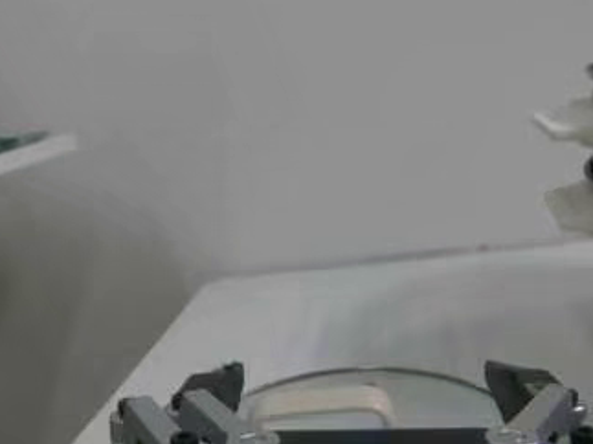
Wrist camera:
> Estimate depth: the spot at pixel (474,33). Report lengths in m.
approximately 0.658 meters
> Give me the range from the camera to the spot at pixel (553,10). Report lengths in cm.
approximately 63.4 centimeters
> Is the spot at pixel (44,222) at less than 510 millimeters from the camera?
no
